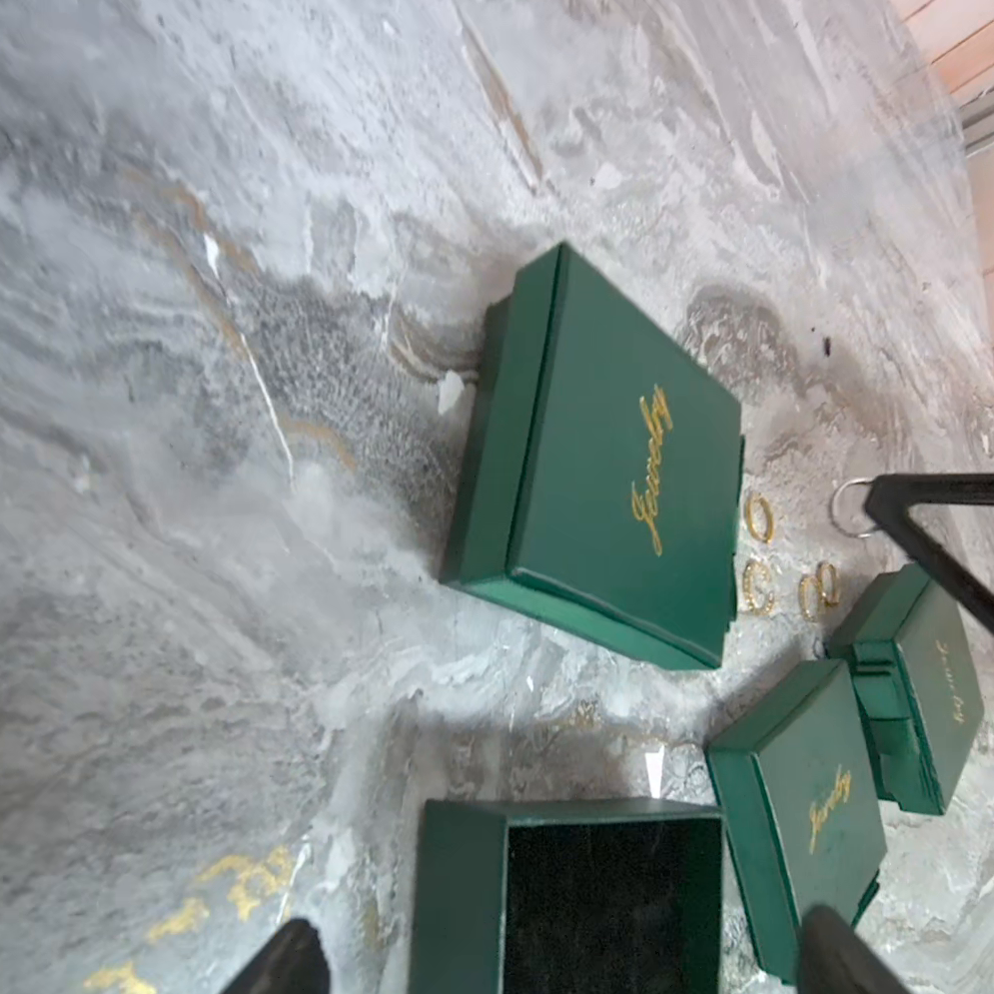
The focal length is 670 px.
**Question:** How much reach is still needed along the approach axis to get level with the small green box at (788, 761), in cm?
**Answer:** Looks like 12.2 cm.

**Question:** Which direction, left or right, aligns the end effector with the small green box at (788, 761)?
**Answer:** Should be right.

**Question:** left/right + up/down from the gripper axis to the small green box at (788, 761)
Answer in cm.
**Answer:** Go 8.2 cm right and 8.1 cm down.

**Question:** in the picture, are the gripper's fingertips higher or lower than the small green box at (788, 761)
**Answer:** In the picture, the gripper's fingertips appear lower than the small green box at (788, 761).

